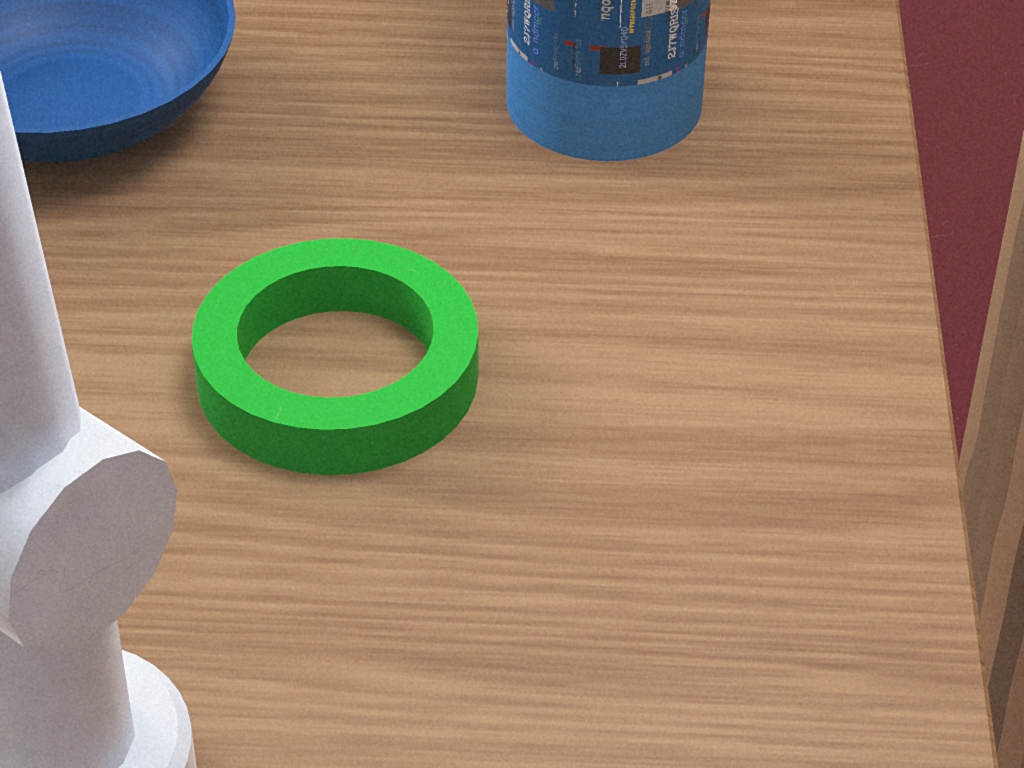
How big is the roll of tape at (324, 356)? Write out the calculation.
Physical size ≈ 10.8 cm
Endpoints: (193, 356), (477, 356)
Size in pixels = 477 - 193 = 284 px
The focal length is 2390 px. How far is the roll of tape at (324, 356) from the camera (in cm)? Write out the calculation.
Depth = focal length × physical size / size in pixels = 2390 × 10.8 / 284 = 90.9 cm
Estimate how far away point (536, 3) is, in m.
0.999
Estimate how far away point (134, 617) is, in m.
0.845
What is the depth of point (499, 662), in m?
0.832
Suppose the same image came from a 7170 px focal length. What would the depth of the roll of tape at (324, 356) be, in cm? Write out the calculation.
Depth = focal length × physical size / size in pixels = 7170 × 10.8 / 284 = 272.7 cm
